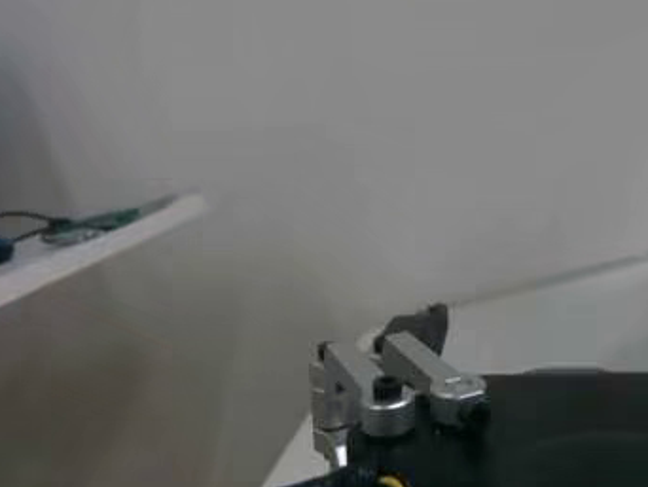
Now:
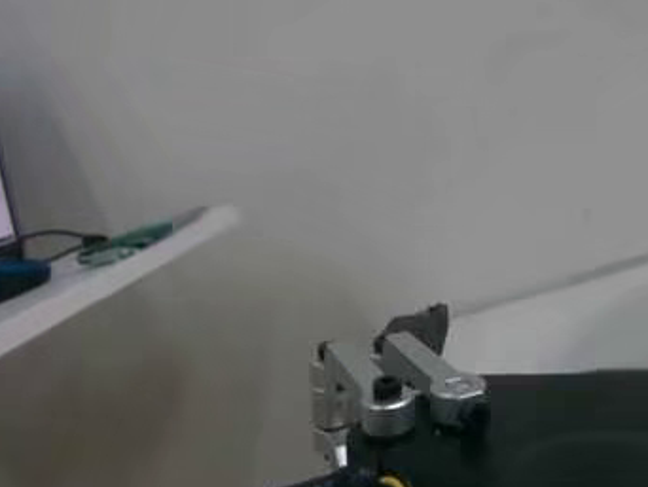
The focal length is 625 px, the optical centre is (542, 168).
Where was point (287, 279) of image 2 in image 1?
[253, 272]
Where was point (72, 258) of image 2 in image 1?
[36, 239]
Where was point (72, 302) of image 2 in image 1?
[35, 278]
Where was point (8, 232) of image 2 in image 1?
out of view
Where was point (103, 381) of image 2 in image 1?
[61, 367]
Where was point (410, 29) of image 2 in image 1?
[387, 32]
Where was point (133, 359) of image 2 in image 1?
[93, 345]
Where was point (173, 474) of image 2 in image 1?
[127, 464]
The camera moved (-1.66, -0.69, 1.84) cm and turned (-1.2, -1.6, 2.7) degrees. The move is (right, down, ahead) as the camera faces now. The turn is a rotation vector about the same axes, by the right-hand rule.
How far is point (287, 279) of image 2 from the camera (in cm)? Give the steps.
Match in image 1: (253, 272)
Lens distortion: small
Corrected for the turn = (253, 272) rotated by (1.2, 1.6, -2.7) degrees = (280, 270)
Disparity in y = 270 − 279 = -9 px, too small to triangulate
Depth ≈ 73.7 cm
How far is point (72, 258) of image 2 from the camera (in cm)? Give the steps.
Match in image 1: (36, 239)
Lens distortion: too large to triangulate
Depth ≈ 50.9 cm
